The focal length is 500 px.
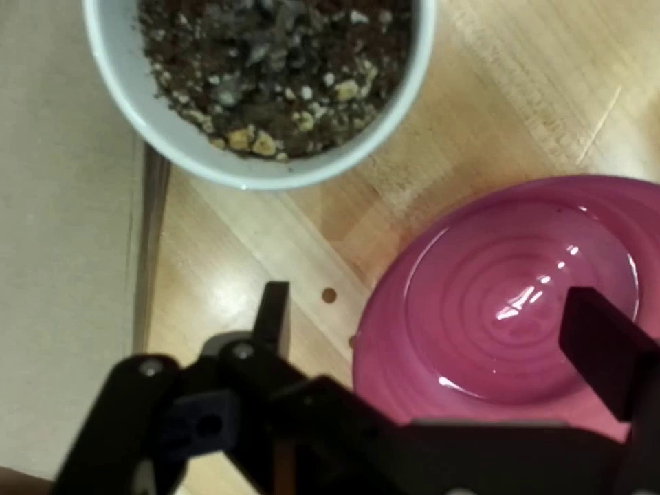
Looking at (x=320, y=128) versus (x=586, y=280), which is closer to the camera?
(x=320, y=128)

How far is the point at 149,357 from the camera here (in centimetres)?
10.7

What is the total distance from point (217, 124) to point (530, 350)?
139mm

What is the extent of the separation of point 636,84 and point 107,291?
0.196m

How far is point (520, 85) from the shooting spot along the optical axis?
165 mm

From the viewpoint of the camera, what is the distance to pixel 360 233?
0.185 m

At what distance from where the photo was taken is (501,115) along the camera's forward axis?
0.552 feet

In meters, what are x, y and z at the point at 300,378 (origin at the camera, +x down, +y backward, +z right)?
(0.027, -0.104, -0.006)

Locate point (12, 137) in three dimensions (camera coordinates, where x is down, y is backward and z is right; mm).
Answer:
(-38, -174, -109)

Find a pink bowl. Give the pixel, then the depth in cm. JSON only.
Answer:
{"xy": [390, 386], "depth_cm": 19.1}

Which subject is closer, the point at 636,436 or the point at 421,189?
the point at 636,436

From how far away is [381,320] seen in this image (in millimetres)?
189

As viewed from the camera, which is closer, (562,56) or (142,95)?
(142,95)

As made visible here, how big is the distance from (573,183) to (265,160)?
0.098 meters

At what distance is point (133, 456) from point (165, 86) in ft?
0.319

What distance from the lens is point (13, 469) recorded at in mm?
226

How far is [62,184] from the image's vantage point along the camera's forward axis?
0.584 ft

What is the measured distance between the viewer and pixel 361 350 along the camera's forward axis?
18.7cm
